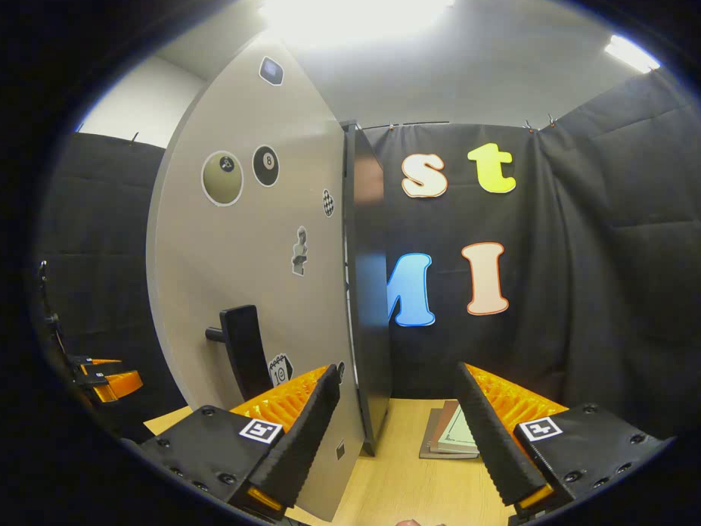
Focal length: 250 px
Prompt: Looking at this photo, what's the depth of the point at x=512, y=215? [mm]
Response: 330 mm

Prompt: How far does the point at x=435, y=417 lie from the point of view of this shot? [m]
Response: 0.265 m

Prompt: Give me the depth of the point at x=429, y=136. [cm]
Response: 38.4 cm

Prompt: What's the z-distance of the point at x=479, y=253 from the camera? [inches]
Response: 13.6 in

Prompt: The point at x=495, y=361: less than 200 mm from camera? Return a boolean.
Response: false

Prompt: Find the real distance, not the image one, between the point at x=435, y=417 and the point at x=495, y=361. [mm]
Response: 151 mm

